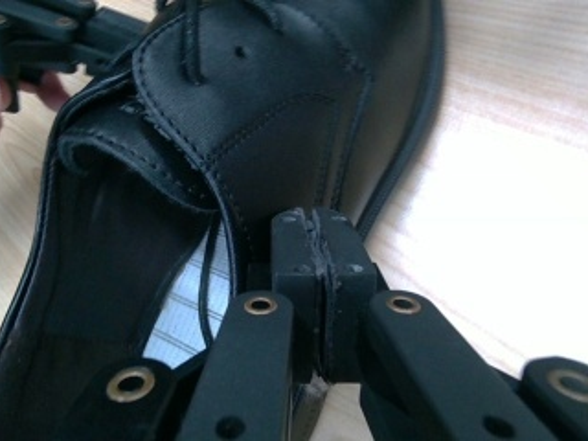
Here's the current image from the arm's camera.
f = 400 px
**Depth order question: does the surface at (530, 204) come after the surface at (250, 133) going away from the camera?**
Yes

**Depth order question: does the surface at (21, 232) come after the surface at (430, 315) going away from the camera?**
Yes

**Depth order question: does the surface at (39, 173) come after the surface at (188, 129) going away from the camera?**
Yes

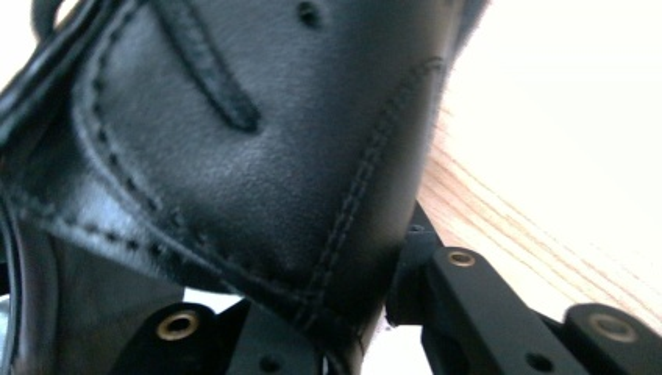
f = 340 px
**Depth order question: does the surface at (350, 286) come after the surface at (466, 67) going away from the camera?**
No

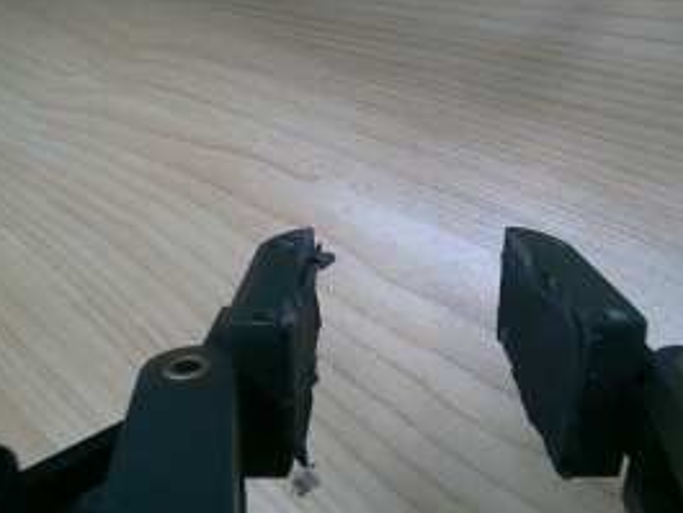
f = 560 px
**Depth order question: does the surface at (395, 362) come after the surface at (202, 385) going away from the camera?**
Yes

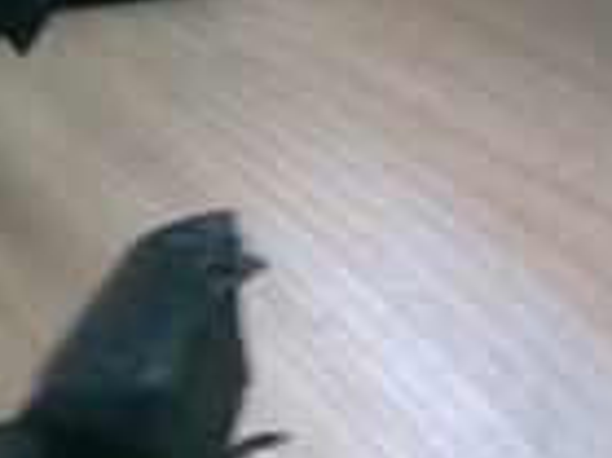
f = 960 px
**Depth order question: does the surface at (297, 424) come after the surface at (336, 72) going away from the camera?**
No

